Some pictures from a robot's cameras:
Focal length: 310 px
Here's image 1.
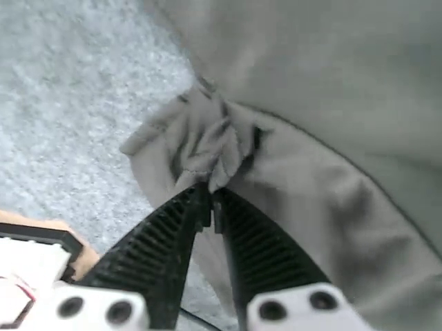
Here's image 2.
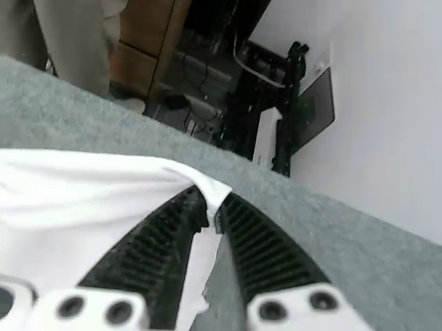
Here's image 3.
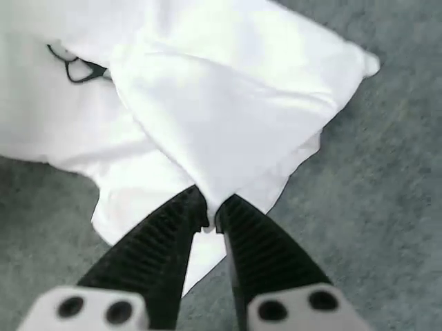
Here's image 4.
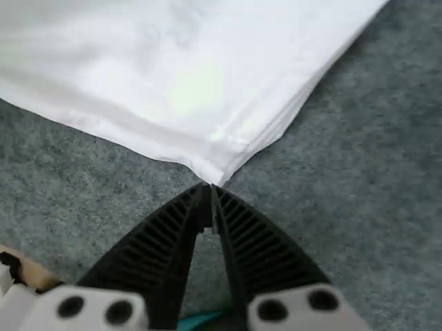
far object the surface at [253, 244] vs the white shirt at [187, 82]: The white shirt at [187, 82]
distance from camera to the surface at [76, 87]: 19.3 cm
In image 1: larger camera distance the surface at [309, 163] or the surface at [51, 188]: The surface at [51, 188]
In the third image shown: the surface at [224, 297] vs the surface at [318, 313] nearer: The surface at [318, 313]
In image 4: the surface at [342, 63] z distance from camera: 18.1 cm
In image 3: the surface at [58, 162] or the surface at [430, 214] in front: The surface at [58, 162]
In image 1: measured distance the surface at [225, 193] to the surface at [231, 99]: 3.7 cm
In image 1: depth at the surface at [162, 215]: 10.9 cm
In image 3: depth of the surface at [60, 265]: 26.9 cm
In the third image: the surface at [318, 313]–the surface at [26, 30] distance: 26.3 cm
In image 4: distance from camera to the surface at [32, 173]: 22.4 cm
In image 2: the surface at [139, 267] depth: 9.0 cm
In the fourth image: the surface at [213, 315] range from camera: 27.8 cm
